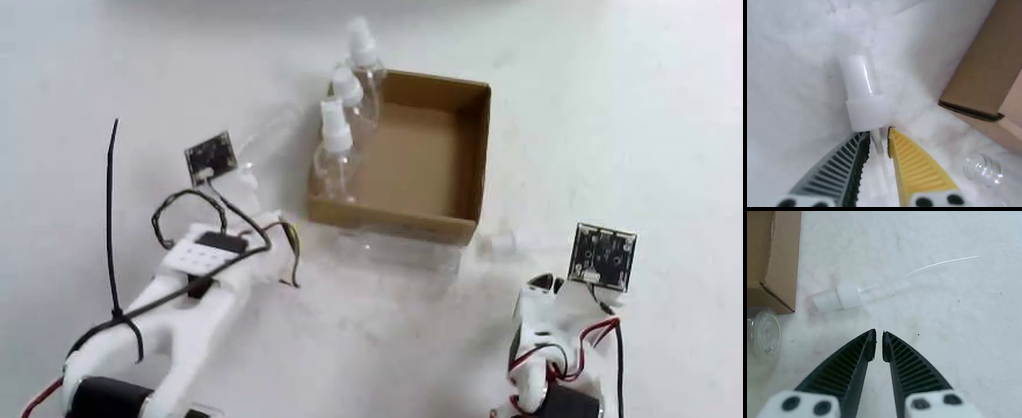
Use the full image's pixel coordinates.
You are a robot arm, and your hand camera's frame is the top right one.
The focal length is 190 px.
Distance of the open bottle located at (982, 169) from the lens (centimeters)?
15.7 cm
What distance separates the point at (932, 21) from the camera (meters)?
0.136 m
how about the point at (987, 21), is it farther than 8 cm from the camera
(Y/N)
Y
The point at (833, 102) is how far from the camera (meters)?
0.124 m
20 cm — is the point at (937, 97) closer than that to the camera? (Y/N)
Y
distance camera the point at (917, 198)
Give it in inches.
3.0 in
